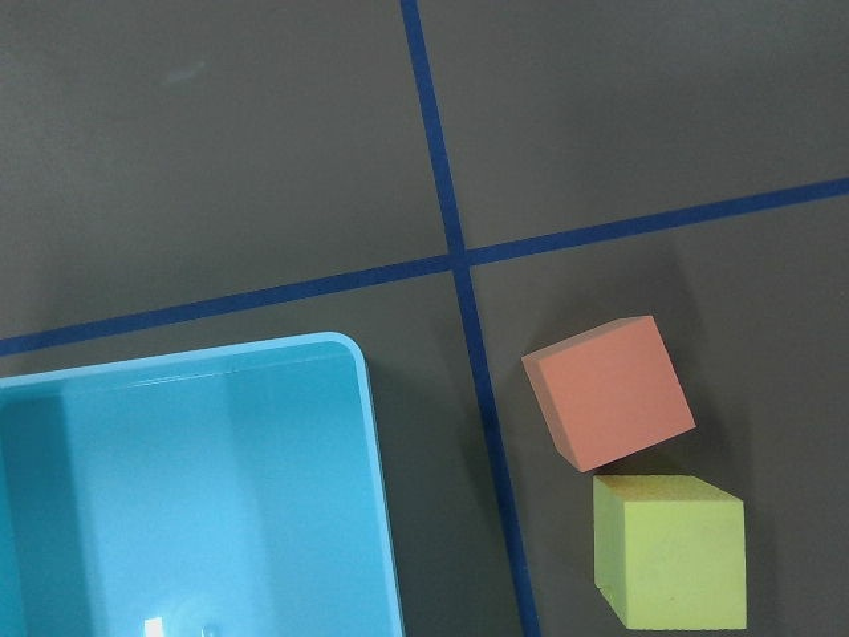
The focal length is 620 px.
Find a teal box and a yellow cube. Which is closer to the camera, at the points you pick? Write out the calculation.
Teal box: pixel (186, 491), depth: about 36.8 cm
Yellow cube: pixel (667, 551), depth: about 30.8 cm
Depths: 30.8 < 36.8
Answer: yellow cube
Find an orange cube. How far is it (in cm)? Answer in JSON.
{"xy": [608, 393], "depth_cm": 31.1}
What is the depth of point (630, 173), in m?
0.373
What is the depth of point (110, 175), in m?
0.374
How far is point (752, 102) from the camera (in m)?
0.373
